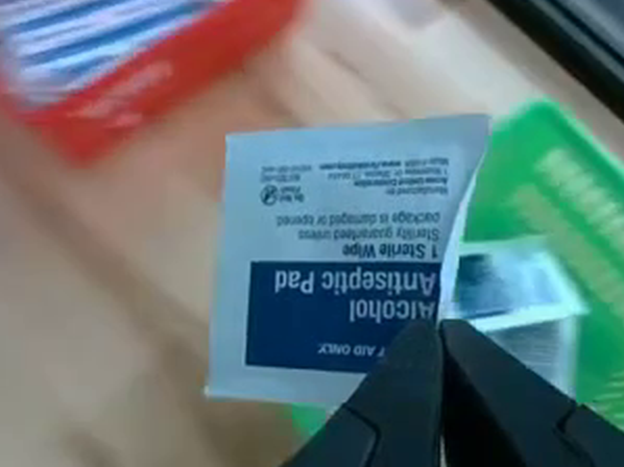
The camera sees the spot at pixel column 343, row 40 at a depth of 0.329 m.
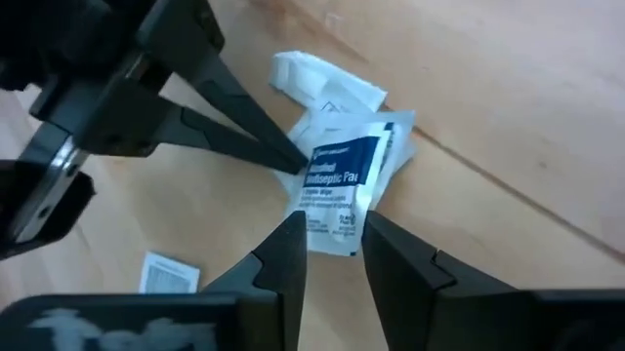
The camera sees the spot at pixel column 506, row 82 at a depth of 0.110 m.
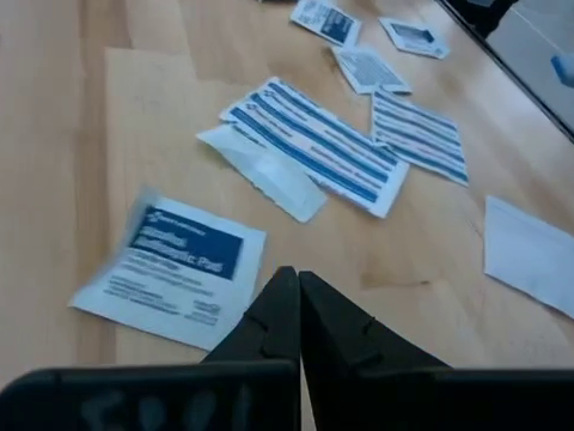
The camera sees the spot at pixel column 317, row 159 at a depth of 0.186 m.
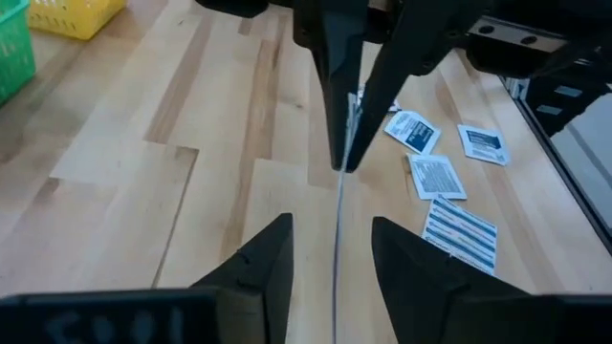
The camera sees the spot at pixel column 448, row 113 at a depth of 0.353 m.
